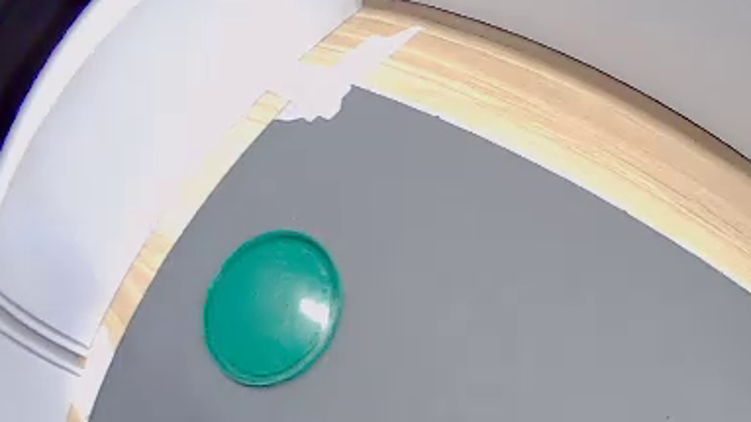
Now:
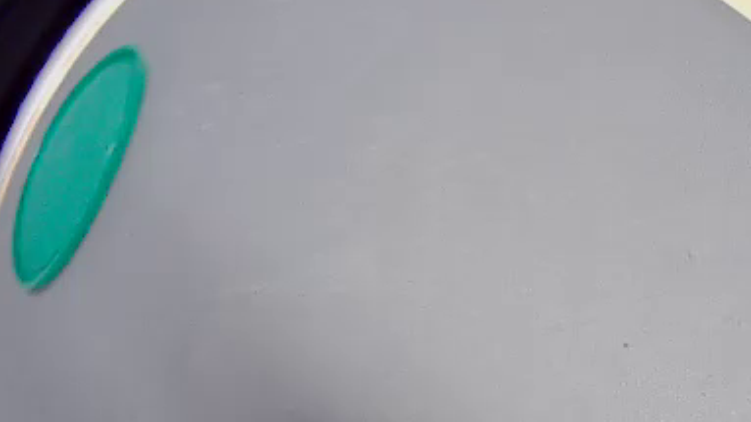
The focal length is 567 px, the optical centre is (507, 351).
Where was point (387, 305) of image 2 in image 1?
[503, 391]
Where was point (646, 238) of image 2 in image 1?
[597, 356]
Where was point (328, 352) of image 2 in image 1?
[481, 410]
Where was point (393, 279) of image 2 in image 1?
[504, 381]
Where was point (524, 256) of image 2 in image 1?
[551, 368]
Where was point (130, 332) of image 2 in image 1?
[372, 409]
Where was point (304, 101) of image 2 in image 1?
[451, 305]
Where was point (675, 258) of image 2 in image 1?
[609, 362]
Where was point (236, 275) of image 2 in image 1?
[435, 382]
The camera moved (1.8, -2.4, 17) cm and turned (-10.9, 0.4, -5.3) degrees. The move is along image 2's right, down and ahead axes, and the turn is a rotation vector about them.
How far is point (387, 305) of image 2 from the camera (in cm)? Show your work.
Match in image 1: (503, 391)
Lens distortion: small
Without the rotation = (503, 391) rotated by (10.9, -0.4, 5.3) degrees = (500, 282)
Shift in x = 500 - 387 = 113 px
Pixels from centre = 500 - 507 = -7 px
Depth = (focal length * move right - pixels from centre * move ahead) / shift = (567 * 1.8 - (-7) * 17) / 113 = (1020.6 - (-119)) / 113 = 1139.6 / 113 = 10.1 cm
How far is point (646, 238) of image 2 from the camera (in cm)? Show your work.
Match in image 1: (597, 356)
Lens distortion: small
Without the rotation = (597, 356) rotated by (10.9, -0.4, 5.3) degrees = (598, 256)
Shift in x = 598 - 646 = -48 px
Pixels from centre = 598 - 507 = 91 px
Depth = (focal length * move right - pixels from centre * move ahead) / shift = (567 * 1.8 - 91 * 17) / (-48) = (1020.6 - 1547) / (-48) = -526.4 / (-48) = 11.0 cm
